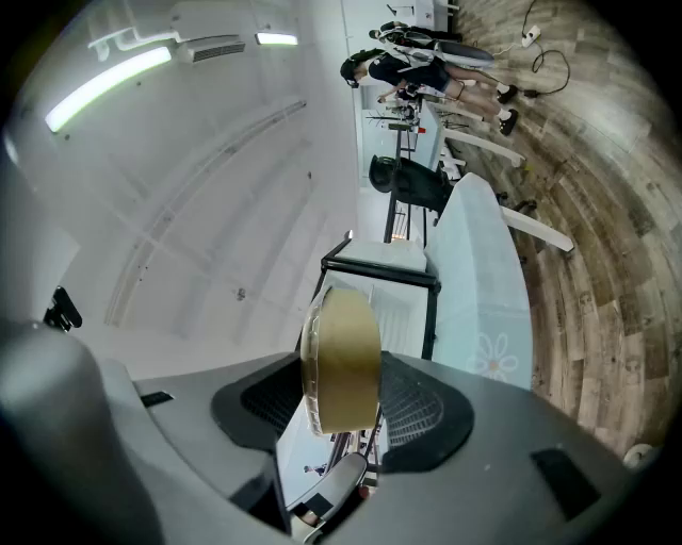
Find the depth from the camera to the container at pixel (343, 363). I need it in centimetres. Roughly 9.6 cm
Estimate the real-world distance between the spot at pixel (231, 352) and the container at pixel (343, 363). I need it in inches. Roughly 138.5 in
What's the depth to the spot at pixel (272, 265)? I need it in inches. Roughly 136.3 in
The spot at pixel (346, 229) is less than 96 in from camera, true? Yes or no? No
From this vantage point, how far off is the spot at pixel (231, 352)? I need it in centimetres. Roughly 252.4 cm
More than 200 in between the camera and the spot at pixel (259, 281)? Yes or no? No
